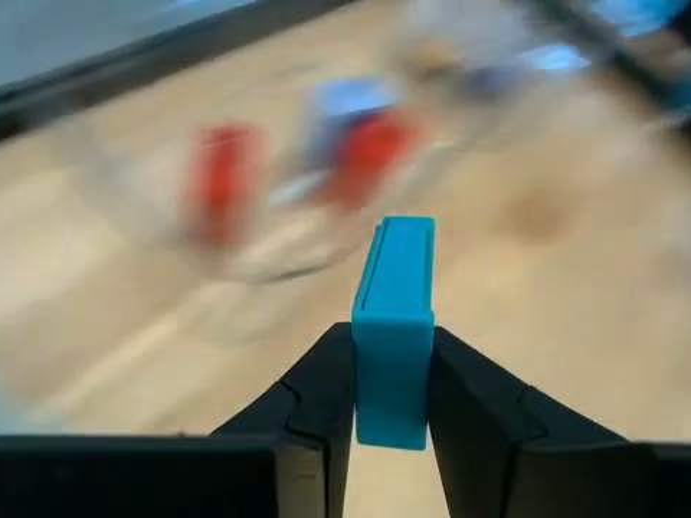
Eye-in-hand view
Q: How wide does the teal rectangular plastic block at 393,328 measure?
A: ~1.6 centimetres.
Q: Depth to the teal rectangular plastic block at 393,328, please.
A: ~8.8 centimetres.
